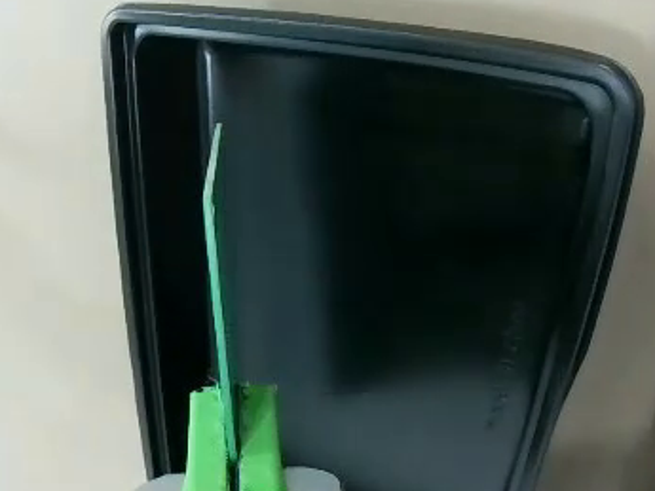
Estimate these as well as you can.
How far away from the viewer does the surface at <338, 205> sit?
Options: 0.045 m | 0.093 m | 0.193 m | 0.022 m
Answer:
0.193 m
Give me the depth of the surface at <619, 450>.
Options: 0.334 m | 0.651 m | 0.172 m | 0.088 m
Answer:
0.172 m
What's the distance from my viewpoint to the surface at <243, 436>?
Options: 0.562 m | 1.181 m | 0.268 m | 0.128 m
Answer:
0.128 m
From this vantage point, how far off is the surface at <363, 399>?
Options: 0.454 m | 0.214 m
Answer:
0.214 m
